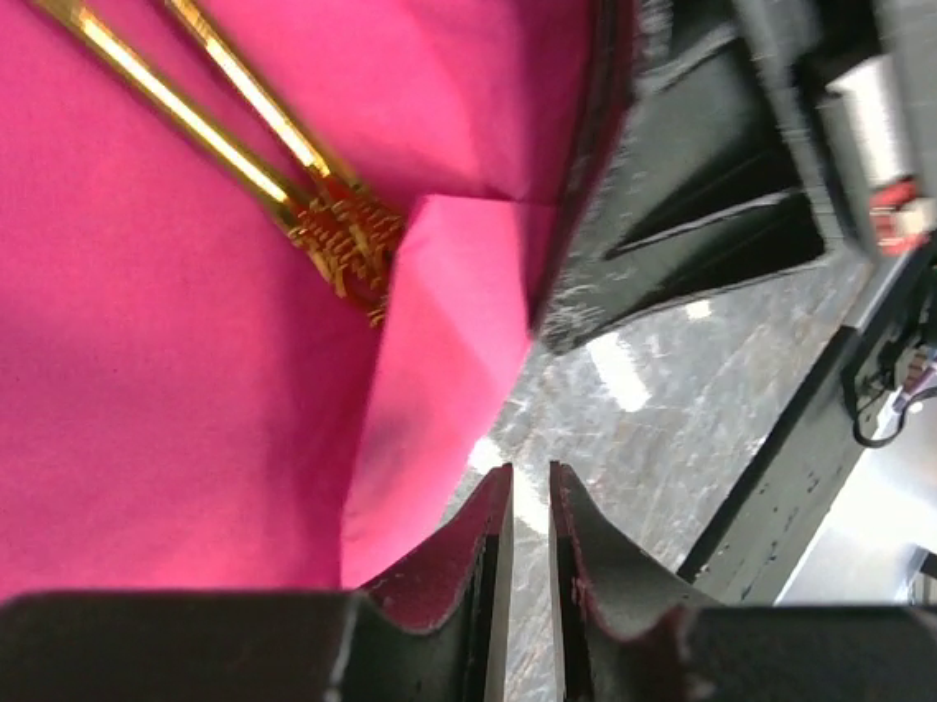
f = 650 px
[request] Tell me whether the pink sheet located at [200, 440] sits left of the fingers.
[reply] Yes.
